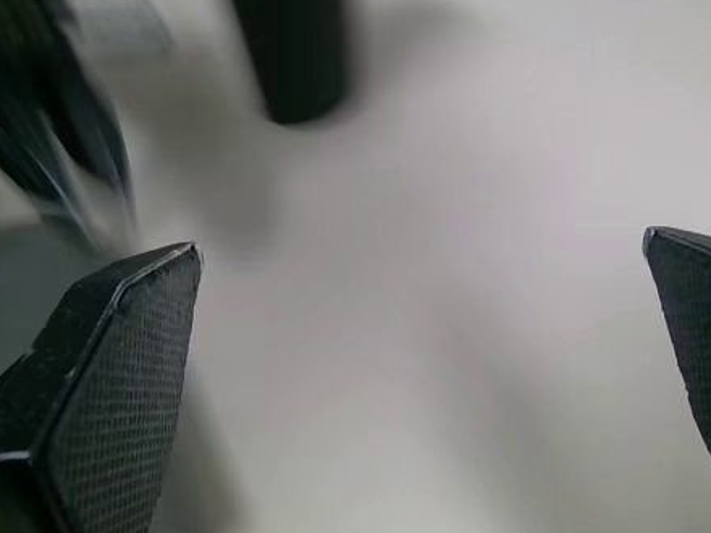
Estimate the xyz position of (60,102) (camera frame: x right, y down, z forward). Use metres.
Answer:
(-0.096, -0.054, 0.206)

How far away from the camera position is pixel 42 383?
6.3cm

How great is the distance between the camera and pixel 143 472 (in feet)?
0.252

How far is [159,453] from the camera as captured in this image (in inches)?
3.22

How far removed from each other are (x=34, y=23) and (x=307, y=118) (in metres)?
0.149

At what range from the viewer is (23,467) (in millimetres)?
57

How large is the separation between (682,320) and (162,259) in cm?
7.3

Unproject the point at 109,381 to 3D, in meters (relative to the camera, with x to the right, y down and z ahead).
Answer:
(-0.026, 0.012, 0.069)

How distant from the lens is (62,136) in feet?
0.683

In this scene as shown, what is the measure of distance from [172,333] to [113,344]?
0.019m

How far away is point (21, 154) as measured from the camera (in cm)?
19.8

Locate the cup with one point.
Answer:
(275, 0)

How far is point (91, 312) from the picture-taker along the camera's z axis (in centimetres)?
7.1

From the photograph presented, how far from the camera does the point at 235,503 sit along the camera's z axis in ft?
0.701

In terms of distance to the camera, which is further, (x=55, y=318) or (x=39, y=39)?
(x=39, y=39)

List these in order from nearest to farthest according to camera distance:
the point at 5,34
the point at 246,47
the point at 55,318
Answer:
the point at 55,318 < the point at 5,34 < the point at 246,47

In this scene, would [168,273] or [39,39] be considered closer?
[168,273]

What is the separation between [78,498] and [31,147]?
0.549ft
